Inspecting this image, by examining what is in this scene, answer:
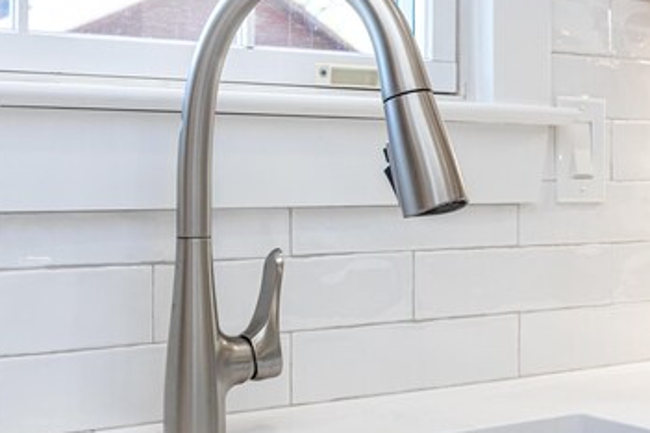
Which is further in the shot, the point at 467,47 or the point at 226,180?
the point at 467,47

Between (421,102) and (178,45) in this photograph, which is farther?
(178,45)

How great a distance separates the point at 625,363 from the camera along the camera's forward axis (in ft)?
4.69

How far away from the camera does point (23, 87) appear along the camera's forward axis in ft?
3.23

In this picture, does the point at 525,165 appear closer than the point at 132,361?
No

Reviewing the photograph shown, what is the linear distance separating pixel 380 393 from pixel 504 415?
154mm

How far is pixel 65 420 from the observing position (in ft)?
3.47

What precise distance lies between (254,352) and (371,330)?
0.26 metres

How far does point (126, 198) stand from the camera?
3.49 feet

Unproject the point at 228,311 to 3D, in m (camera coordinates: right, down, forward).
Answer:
(-0.10, 0.10, 1.14)

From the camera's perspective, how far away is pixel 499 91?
1.30 metres

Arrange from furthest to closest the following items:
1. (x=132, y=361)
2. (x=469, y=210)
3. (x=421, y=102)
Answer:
(x=469, y=210)
(x=132, y=361)
(x=421, y=102)

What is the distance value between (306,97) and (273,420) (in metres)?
0.33

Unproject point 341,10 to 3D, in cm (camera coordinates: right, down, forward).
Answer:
(2, -24, 129)

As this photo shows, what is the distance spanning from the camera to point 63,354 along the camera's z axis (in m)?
1.06

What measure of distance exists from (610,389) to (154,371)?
53 centimetres

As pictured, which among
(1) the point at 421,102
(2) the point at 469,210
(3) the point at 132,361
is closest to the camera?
(1) the point at 421,102

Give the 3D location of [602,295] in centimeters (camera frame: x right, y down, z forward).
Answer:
(35, 10, 141)

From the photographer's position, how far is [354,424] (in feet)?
3.63

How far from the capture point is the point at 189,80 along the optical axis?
0.97 m

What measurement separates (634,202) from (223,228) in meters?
0.59

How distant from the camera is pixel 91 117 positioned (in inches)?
40.8

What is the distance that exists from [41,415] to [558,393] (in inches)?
22.4
